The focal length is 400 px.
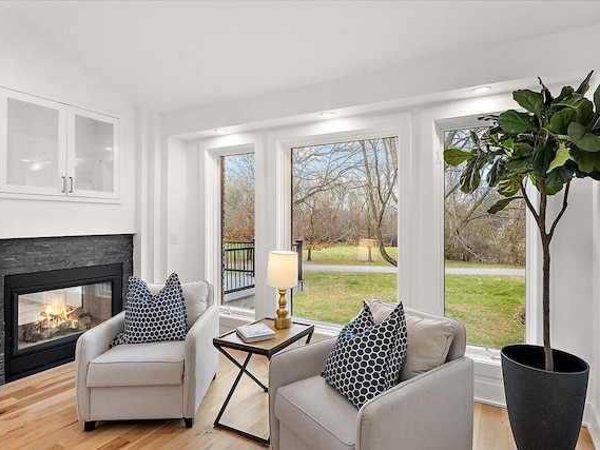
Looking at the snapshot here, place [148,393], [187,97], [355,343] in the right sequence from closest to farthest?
1. [355,343]
2. [148,393]
3. [187,97]

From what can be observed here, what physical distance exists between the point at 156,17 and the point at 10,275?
2.22 meters

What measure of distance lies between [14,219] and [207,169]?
1697 millimetres

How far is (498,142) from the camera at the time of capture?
2.02 meters

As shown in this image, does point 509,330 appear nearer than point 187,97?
Yes

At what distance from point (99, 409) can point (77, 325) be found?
164cm

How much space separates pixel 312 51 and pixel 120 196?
2286mm

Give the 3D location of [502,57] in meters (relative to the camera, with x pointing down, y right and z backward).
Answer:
(-1.04, 1.26, -2.43)

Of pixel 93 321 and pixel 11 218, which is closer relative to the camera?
pixel 11 218

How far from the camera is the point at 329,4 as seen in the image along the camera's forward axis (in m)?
2.41

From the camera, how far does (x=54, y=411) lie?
2.63 m

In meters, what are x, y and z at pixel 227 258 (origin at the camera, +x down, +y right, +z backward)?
(0.35, -0.76, -4.17)

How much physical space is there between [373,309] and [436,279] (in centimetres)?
89

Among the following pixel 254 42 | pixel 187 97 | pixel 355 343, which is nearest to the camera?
pixel 355 343

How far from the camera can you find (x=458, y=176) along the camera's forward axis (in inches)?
113

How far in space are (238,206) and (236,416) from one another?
6.91ft

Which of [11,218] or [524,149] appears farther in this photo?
[11,218]

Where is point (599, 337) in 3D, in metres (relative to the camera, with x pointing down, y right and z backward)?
(0.64, 1.71, -2.20)

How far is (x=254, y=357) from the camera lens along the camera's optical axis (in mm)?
3499

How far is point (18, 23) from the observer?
309 centimetres

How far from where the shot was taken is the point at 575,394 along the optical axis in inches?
67.1

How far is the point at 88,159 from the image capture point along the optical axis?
11.8 ft

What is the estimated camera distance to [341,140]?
3.38m
